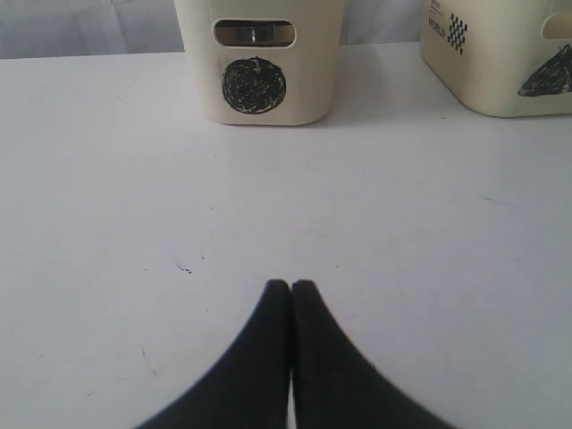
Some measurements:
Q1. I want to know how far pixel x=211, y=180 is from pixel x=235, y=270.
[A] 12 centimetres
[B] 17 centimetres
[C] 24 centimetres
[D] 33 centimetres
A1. A

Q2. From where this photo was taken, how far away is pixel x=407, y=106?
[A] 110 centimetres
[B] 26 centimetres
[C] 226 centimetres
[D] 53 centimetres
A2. D

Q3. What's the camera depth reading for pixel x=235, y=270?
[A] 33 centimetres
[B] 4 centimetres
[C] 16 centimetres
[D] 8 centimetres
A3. A

